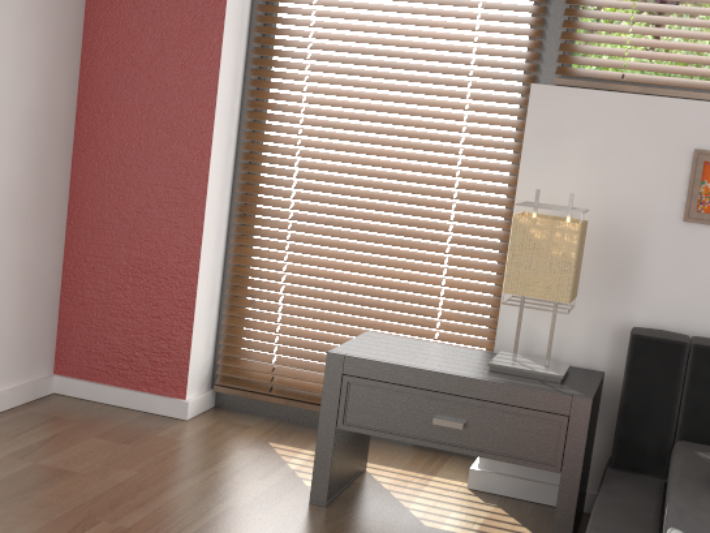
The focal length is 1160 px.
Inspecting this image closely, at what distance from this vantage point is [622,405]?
10.3 feet

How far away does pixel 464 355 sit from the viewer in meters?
3.26

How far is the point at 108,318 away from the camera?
12.7ft

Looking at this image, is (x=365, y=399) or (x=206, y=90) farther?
(x=206, y=90)

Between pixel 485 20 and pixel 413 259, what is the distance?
781 millimetres

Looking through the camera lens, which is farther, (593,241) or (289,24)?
(289,24)

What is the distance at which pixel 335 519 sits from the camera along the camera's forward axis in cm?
303

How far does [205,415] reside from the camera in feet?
12.8

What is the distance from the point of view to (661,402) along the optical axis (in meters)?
3.09

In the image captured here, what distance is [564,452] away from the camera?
2.92m

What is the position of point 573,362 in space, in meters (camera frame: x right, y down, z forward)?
(0.63, 0.28, 3.34)

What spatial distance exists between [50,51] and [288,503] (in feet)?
5.30

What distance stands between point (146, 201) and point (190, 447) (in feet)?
2.74

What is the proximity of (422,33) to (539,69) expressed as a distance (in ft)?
1.27

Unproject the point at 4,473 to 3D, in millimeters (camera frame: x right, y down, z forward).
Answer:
(-937, 554, 3060)

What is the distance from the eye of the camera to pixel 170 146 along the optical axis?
3743 millimetres

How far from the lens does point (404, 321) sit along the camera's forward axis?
3752 mm

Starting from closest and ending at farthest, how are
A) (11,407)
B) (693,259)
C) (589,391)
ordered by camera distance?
(589,391) < (693,259) < (11,407)

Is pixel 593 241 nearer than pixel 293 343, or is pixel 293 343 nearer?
pixel 593 241

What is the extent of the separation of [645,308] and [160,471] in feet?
4.73

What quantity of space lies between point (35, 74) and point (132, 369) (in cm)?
101

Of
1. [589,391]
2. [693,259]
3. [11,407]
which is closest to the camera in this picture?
[589,391]

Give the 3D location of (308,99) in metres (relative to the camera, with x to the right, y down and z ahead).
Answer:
(-0.15, -0.55, 3.79)
